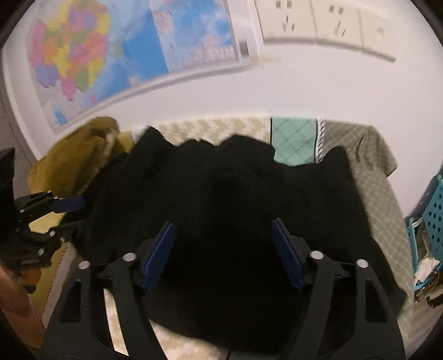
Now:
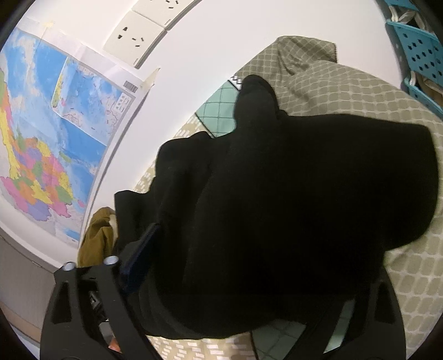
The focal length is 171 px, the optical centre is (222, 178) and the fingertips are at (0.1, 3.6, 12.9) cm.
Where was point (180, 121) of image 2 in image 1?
[253, 112]
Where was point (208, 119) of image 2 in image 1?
[278, 133]
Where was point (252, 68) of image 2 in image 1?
[339, 130]
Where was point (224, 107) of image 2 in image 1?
[297, 137]
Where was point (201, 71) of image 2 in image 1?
[306, 95]
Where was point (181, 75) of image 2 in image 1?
[290, 82]
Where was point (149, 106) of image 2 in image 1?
[242, 78]
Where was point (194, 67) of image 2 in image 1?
[304, 87]
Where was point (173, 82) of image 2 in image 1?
[278, 81]
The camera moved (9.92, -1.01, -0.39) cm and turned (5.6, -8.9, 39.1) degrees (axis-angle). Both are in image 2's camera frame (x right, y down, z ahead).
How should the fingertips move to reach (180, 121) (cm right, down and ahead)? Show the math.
Same point in image 1: (253, 112)
Lens distortion: small
Without the rotation = (253, 112) rotated by (-5.6, 8.9, -39.1) degrees = (234, 115)
Shift in x = 234 - 180 = 54 px
Pixels from centre = 234 - 222 = 12 px
Depth = (focal length * move right - pixels from centre * move ahead) / shift = (171 * 9.92 - 12 * (-0.39)) / 54 = (1696.32 - (-4.68)) / 54 = 1701 / 54 = 31.5 cm
Right of the camera ~ -8.3 cm
Down from the camera ~ -11.3 cm
From the fingertips = (right, down, depth) - fingertips = (-8.3, -11.3, 31.5) - (0.1, 3.6, 12.9) = (-8.4, -14.9, 18.6) cm
Is that point where the fingertips would close? no
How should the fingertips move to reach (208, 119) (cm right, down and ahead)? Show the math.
Same point in image 1: (278, 133)
Lens distortion: small
Without the rotation = (278, 133) rotated by (-5.6, 8.9, -39.1) degrees = (268, 113)
Shift in x = 268 - 208 = 60 px
Pixels from centre = 268 - 222 = 46 px
Depth = (focal length * move right - pixels from centre * move ahead) / shift = (171 * 9.92 - 46 * (-0.39)) / 60 = (1696.32 - (-17.94)) / 60 = 1714.26 / 60 = 28.6 cm
Right of the camera ~ -2.6 cm
Down from the camera ~ -10.5 cm
From the fingertips = (right, down, depth) - fingertips = (-2.6, -10.5, 28.6) - (0.1, 3.6, 12.9) = (-2.7, -14.1, 15.7) cm
Is that point where the fingertips would close? no
